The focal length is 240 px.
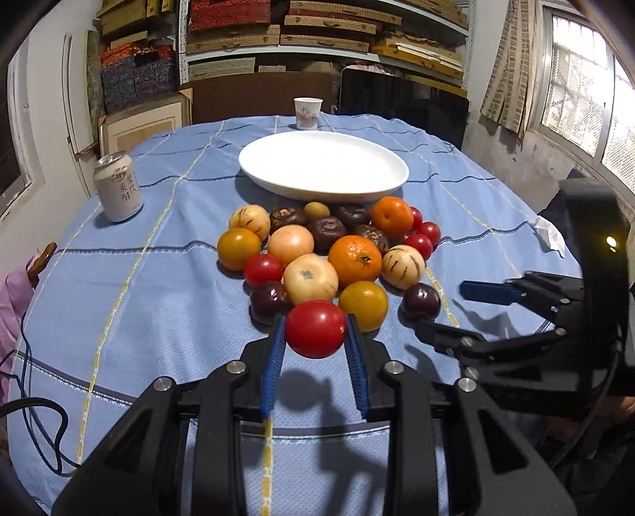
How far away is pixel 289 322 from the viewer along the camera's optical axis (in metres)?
0.11

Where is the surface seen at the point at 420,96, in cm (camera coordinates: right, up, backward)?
(68.6, 106.3, -119.7)

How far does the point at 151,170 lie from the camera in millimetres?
371

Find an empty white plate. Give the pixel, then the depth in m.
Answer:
(324,164), 0.383 m

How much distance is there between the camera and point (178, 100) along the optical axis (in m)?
0.99

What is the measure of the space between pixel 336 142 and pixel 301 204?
0.21 meters

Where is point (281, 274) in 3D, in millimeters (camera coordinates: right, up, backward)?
(-26, -10, -197)

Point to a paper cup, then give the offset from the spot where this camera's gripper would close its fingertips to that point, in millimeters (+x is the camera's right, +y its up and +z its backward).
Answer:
(307,113), offset (-16, 406, -402)

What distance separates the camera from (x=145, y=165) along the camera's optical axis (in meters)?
0.39

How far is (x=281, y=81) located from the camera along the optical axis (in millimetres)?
1113

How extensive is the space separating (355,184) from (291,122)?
0.42 metres

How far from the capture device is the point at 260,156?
1.211 feet

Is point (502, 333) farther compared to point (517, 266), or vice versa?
point (517, 266)

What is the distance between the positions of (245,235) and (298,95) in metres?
1.36

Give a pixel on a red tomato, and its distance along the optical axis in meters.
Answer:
(316, 334), 0.105 meters

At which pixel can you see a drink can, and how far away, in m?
(117, 186), 0.231 m

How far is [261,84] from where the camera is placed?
1100 mm

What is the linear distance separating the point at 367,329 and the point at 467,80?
2.10 meters

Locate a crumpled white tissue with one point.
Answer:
(550, 233)

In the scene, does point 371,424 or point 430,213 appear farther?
point 430,213

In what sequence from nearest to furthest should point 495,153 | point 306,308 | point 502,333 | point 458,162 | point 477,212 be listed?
point 306,308
point 502,333
point 477,212
point 458,162
point 495,153

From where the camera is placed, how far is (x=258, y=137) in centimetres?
51.1
